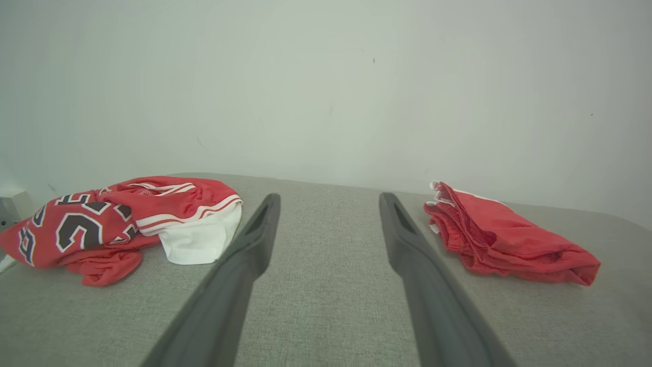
Could you estimate how far point x=349, y=307 is from the camera? Tell me briefly.
=> About 23.9 centimeters from the camera.
How far does the camera sit from point x=326, y=286? Tell me briefly.
=> Somewhere near 25.8 centimeters.
What is the depth value of point x=470, y=161? Tell me briefly.
=> It's roughly 64.3 centimeters from the lens.
What depth does the camera see point x=560, y=331 at? Tell me briefly.
=> Looks like 23.4 centimeters.
Report the depth value at point x=541, y=275. Tell me briefly.
=> 28.0 centimeters from the camera.
